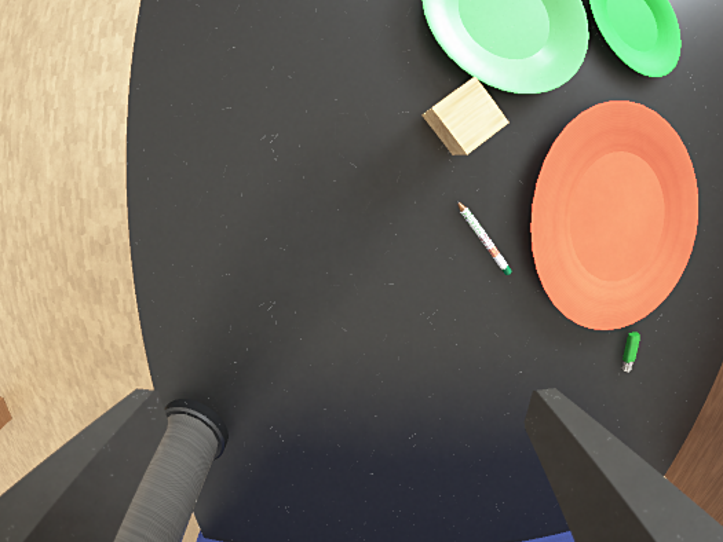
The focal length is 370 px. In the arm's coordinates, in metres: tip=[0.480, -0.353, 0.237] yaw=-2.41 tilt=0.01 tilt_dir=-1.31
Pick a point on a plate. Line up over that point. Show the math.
Plate: pixel (506, 15)
Going straight down, the gripper lands at: (351, 233)
Error right in the picture ≈ 0.145 m
Error up in the picture ≈ 0.217 m
Picture right, in the arm's axes = (cos(yaw), sin(yaw)) = (cos(-2.41), sin(-2.41)) = (-0.744, -0.668)
Picture up, in the arm's axes = (-sin(yaw), cos(yaw)) = (0.668, -0.744)
Move = error right × picture right + error up × picture up = 0.145 × (-0.744, -0.668) + 0.217 × (0.668, -0.744) = (0.037, -0.258) m
New position = tip + move = (0.480, -0.353) + (0.037, -0.258) = (0.517, -0.611) m
Length of the move = √(0.037² + (-0.258)²) = 0.261 m
Lined up before the move (within 0.02 m)? 0.261 ≥ 0.02, so no
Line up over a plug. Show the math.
Plug: pixel (630, 351)
Going straight down, the gripper lands at: (351, 233)
Error right in the picture ≈ 0.345 m
Error up in the picture ≈ -0.139 m
Picture right, in the arm's axes = (cos(yaw), sin(yaw)) = (cos(-2.41), sin(-2.41)) = (-0.744, -0.668)
Picture up, in the arm's axes = (-sin(yaw), cos(yaw)) = (0.668, -0.744)
Move = error right × picture right + error up × picture up = 0.345 × (-0.744, -0.668) + (-0.139) × (0.668, -0.744) = (-0.350, -0.127) m
New position = tip + move = (0.480, -0.353) + (-0.350, -0.127) = (0.130, -0.480) m
Length of the move = √((-0.350)² + (-0.127)²) = 0.372 m
Lined up before the move (within 0.02 m)? 0.372 ≥ 0.02, so no
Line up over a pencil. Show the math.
Pencil: pixel (484, 238)
Going straight down, the gripper lands at: (351, 233)
Error right in the picture ≈ 0.123 m
Error up in the picture ≈ -0.003 m
Picture right, in the arm's axes = (cos(yaw), sin(yaw)) = (cos(-2.41), sin(-2.41)) = (-0.744, -0.668)
Picture up, in the arm's axes = (-sin(yaw), cos(yaw)) = (0.668, -0.744)
Move = error right × picture right + error up × picture up = 0.123 × (-0.744, -0.668) + (-0.003) × (0.668, -0.744) = (-0.094, -0.080) m
New position = tip + move = (0.480, -0.353) + (-0.094, -0.080) = (0.386, -0.433) m
Length of the move = √((-0.094)² + (-0.080)²) = 0.123 m
Lined up before the move (within 0.02 m)? 0.123 ≥ 0.02, so no
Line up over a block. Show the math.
Block: pixel (466, 118)
Going straight down, the gripper lands at: (351, 233)
Error right in the picture ≈ 0.090 m
Error up in the picture ≈ 0.102 m
Picture right, in the arm's axes = (cos(yaw), sin(yaw)) = (cos(-2.41), sin(-2.41)) = (-0.744, -0.668)
Picture up, in the arm's axes = (-sin(yaw), cos(yaw)) = (0.668, -0.744)
Move = error right × picture right + error up × picture up = 0.090 × (-0.744, -0.668) + 0.102 × (0.668, -0.744) = (0.001, -0.136) m
New position = tip + move = (0.480, -0.353) + (0.001, -0.136) = (0.481, -0.489) m
Length of the move = √(0.001² + (-0.136)²) = 0.136 m
Lined up before the move (within 0.02 m)? 0.136 ≥ 0.02, so no
